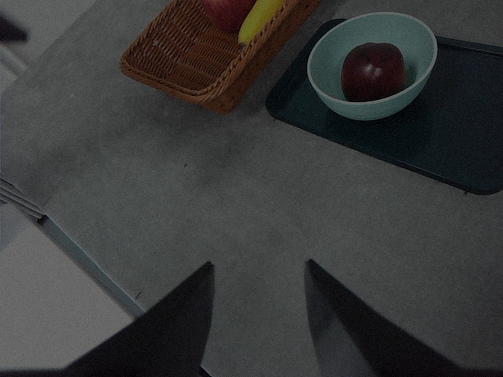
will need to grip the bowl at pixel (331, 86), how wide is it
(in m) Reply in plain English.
Width-wise, the bowl at pixel (331, 86) comes in at 0.12 meters.
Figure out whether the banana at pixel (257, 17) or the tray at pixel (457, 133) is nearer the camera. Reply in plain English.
The nearer to the camera, of the tray at pixel (457, 133) and the banana at pixel (257, 17), is the tray.
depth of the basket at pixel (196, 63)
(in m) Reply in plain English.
From the look of it, the basket at pixel (196, 63) is 0.51 meters from the camera.
